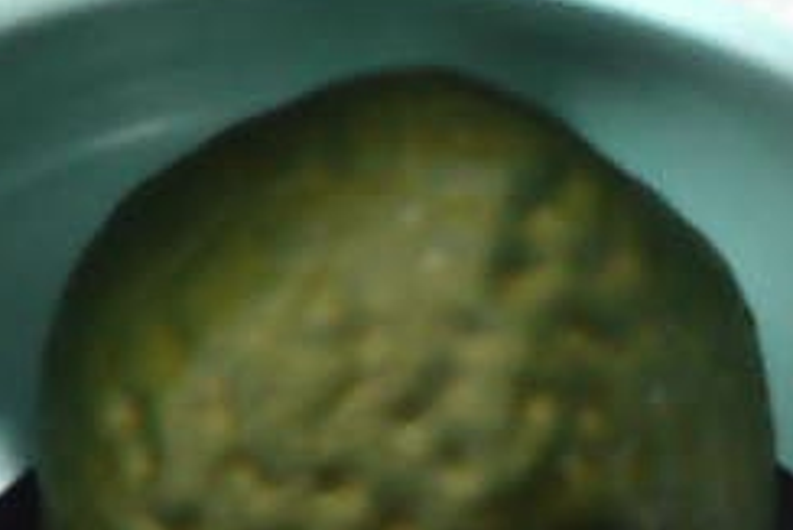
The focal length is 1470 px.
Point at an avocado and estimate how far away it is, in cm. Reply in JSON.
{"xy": [404, 408], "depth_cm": 7.7}
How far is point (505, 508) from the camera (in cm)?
7.6
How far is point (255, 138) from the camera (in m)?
0.094
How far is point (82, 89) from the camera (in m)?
0.134
